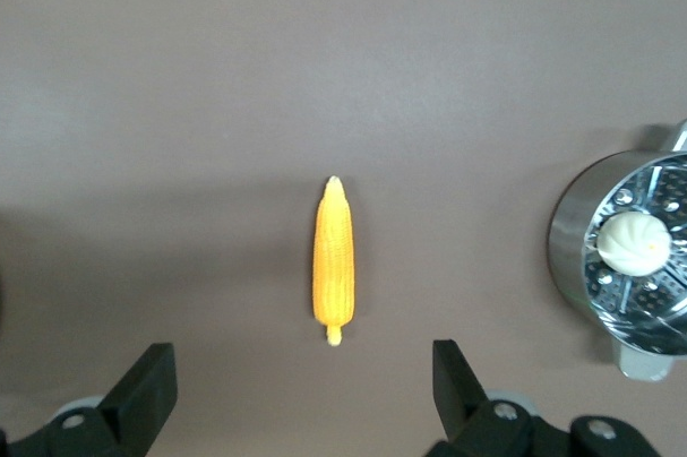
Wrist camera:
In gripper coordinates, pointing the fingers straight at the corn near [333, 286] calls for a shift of 13 mm right and 99 mm down.
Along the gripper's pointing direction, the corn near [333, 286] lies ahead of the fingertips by 347 mm.
